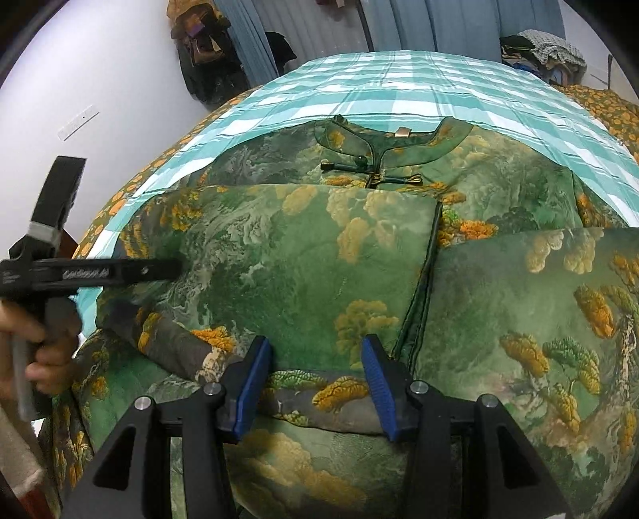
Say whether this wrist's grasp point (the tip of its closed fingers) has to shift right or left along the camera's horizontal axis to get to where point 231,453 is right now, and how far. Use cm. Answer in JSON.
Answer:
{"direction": "left", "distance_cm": 4.0}

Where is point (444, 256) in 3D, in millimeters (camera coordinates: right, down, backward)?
(70, -11, -121)

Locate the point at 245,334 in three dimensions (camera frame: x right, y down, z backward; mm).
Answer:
(-39, 32, -127)

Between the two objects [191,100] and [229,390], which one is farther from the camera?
[191,100]

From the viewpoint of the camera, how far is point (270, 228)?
5.76 inches

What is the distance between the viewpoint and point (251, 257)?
5.64 inches

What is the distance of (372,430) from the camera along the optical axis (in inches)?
3.32

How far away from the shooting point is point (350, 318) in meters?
0.11

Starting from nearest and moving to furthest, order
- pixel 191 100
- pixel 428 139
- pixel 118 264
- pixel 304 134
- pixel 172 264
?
pixel 118 264
pixel 172 264
pixel 428 139
pixel 304 134
pixel 191 100

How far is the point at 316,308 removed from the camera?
121mm

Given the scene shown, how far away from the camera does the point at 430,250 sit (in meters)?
0.11

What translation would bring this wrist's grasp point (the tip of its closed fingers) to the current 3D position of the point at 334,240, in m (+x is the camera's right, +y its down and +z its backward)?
(0.009, -0.055, 0.000)

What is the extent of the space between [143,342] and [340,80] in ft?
2.42

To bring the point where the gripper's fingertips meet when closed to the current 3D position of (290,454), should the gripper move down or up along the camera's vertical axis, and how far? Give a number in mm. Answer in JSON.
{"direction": "down", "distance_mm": 40}

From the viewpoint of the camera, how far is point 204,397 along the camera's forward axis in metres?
0.07

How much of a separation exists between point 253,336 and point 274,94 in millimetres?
750

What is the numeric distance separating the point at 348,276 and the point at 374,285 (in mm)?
14

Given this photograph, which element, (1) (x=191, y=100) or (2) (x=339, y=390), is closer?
(2) (x=339, y=390)

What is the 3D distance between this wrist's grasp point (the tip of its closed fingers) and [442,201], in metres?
0.12

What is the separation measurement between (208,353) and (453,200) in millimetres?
180

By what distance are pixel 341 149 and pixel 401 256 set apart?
134mm

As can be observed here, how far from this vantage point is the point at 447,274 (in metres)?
0.11

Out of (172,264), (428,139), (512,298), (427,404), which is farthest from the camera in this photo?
(428,139)

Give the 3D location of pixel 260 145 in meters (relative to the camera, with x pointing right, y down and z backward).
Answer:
(-0.062, -0.145, -0.239)

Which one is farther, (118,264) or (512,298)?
(118,264)

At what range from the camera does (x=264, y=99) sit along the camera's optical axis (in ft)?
1.84

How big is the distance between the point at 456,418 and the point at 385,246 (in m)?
0.09
